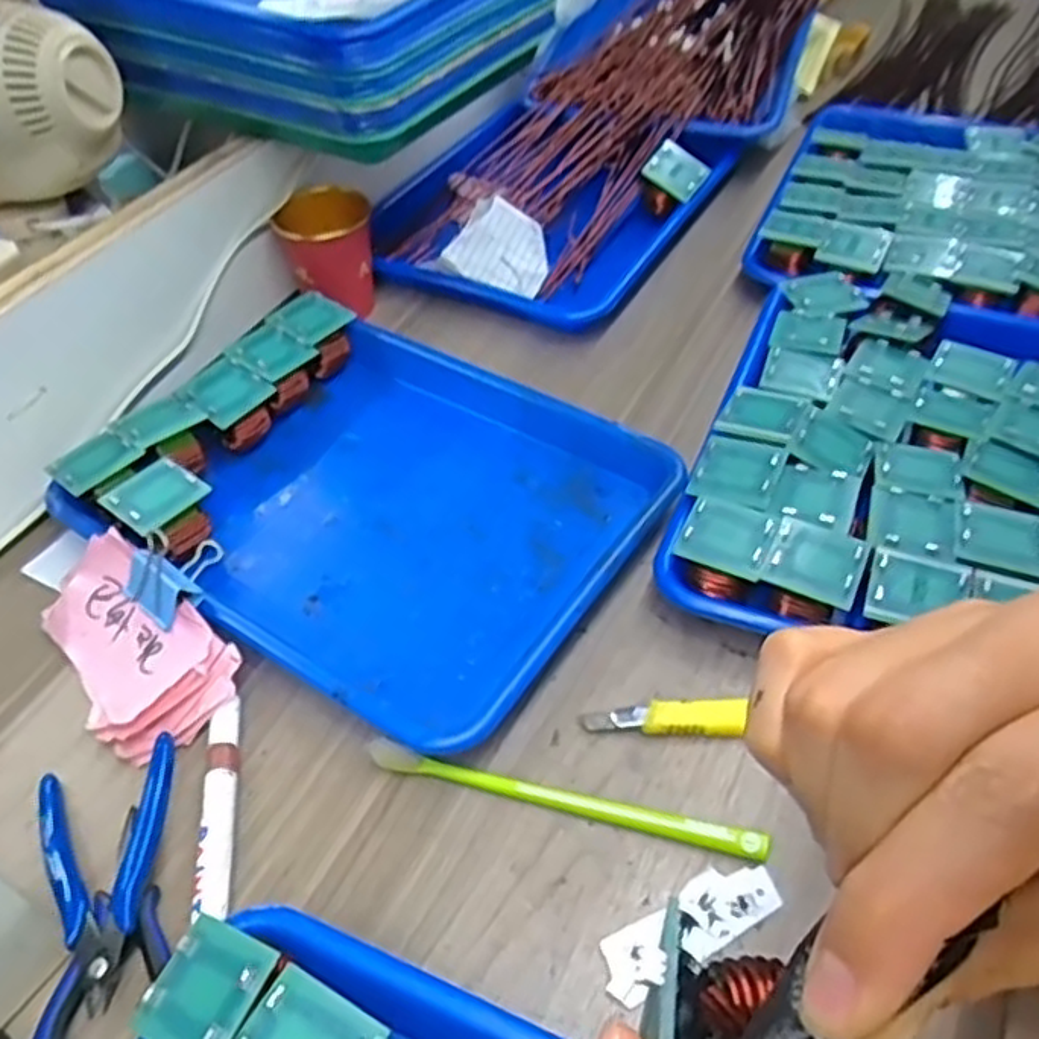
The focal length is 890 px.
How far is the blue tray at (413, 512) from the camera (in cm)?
54.5
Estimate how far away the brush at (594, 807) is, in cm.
41.4
